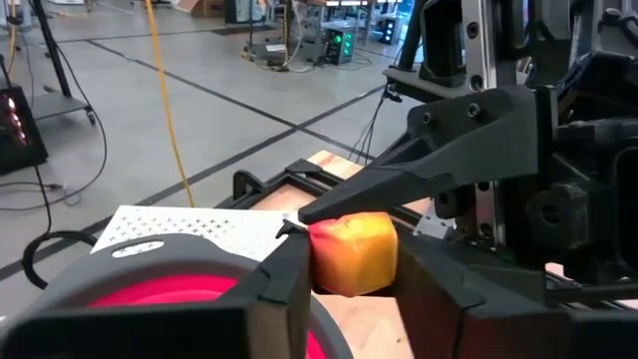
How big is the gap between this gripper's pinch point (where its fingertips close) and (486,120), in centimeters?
6.4

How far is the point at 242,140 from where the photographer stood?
2581mm

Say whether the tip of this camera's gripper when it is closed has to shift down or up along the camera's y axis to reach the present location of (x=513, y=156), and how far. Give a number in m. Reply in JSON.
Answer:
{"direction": "up", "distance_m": 0.028}

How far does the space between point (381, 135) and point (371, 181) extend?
2908 mm

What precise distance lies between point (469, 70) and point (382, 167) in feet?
0.199

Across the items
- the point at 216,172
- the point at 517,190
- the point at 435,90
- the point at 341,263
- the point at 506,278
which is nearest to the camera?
the point at 341,263

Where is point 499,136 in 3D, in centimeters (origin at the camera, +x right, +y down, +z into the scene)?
(5.9, -1.5, 10.6)

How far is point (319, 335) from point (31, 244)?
1.490 m

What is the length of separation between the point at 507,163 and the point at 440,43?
0.075m

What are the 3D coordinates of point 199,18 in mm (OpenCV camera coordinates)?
(-2341, -3159, 6163)

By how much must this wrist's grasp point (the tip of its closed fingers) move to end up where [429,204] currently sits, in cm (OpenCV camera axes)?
(20.8, 2.6, 54.4)

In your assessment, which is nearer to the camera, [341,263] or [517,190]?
[341,263]

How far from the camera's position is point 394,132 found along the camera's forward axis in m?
3.030

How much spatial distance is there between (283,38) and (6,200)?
376.7 centimetres

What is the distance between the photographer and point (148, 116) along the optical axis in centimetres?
270.8

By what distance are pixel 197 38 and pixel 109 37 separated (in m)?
1.211

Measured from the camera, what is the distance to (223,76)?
379.0 cm

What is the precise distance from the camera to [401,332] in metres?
0.437

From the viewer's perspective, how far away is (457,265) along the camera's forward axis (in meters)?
0.076

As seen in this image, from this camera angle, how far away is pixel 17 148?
1.883 meters

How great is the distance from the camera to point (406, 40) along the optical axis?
103.6cm

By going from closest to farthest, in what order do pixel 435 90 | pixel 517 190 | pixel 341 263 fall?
pixel 341 263, pixel 517 190, pixel 435 90

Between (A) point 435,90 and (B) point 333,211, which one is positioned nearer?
(B) point 333,211

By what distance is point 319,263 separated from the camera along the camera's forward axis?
0.090 meters

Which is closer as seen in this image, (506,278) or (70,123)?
(506,278)

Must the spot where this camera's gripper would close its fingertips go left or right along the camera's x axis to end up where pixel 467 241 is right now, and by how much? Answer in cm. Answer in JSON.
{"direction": "right", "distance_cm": 5.3}

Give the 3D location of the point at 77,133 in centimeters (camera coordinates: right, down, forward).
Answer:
(-179.7, -36.4, 234.8)
